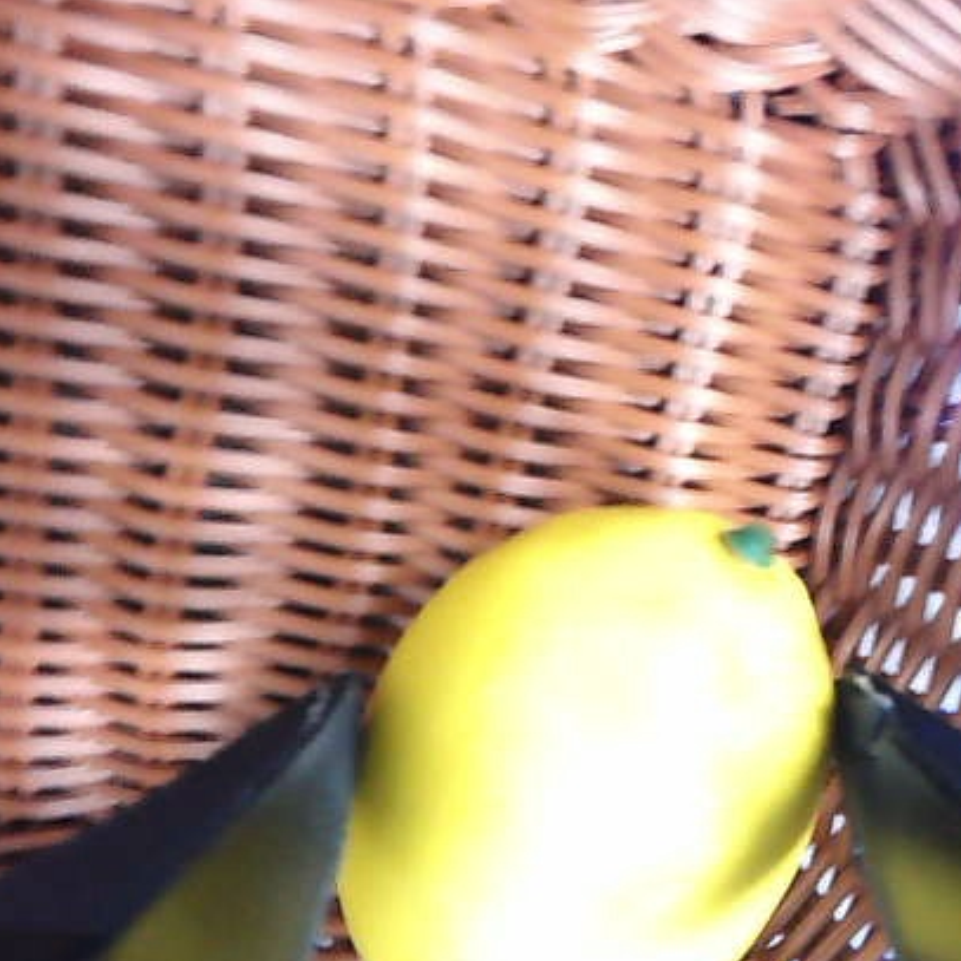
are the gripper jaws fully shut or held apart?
The jaws are held apart, with the lemon between them.
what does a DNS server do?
It translates domain names into IP addresses so computers can find each other on a network.
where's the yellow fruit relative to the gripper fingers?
It's between the two dark gripper fingers.
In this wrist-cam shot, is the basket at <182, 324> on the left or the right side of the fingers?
left
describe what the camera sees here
A close-up of a yellow lemon with a green tip between two dark gripper fingers, with brown woven wicker behind it.
